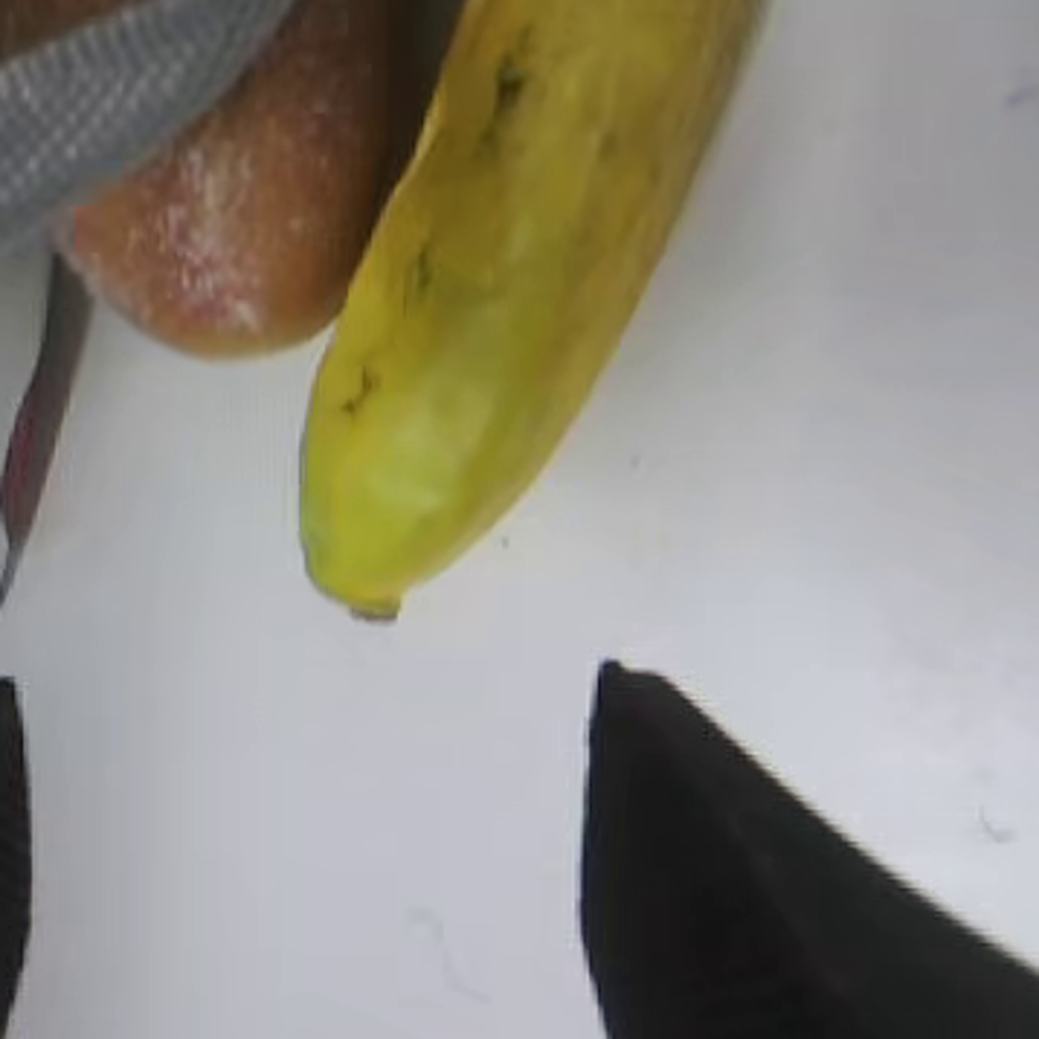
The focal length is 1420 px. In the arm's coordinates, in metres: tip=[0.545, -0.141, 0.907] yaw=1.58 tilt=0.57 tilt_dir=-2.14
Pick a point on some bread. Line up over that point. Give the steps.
Bread: at (207, 158)
Where the gripper would land: (636, 556)
Offset right in the image ≈ -0.049 m
Offset up in the image ≈ 0.059 m
Image right, in the arm's axes = (cos(yaw), sin(yaw)) = (cos(1.58), sin(1.58)) = (-0.009, 1.000)
Image up, in the arm's axes = (-sin(yaw), cos(yaw)) = (-1.000, -0.009)
Move = offset right * image right + offset up * image up = -0.049 * (-0.009, 1.000) + 0.059 * (-1.000, -0.009) = (-0.059, -0.050) m
New position = tip + move = (0.545, -0.141) + (-0.059, -0.050) = (0.486, -0.191) m
Length of the move = sqrt((-0.059)^2 + (-0.050)^2) = 0.077 m
Lined up to begin with (within 0.02 m)? 0.077 >= 0.02, so no
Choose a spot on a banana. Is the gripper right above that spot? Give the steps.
Banana: at (541, 216)
Where the gripper would land: (636, 556)
Offset right in the image ≈ -0.005 m
Offset up in the image ≈ 0.050 m
Image right, in the arm's axes = (cos(yaw), sin(yaw)) = (cos(1.58), sin(1.58)) = (-0.009, 1.000)
Image up, in the arm's axes = (-sin(yaw), cos(yaw)) = (-1.000, -0.009)
Move = offset right * image right + offset up * image up = -0.005 * (-0.009, 1.000) + 0.050 * (-1.000, -0.009) = (-0.050, -0.005) m
New position = tip + move = (0.545, -0.141) + (-0.050, -0.005) = (0.495, -0.146) m
Length of the move = sqrt((-0.050)^2 + (-0.005)^2) = 0.050 m
Lined up (within 0.02 m)? 0.050 >= 0.02, so no
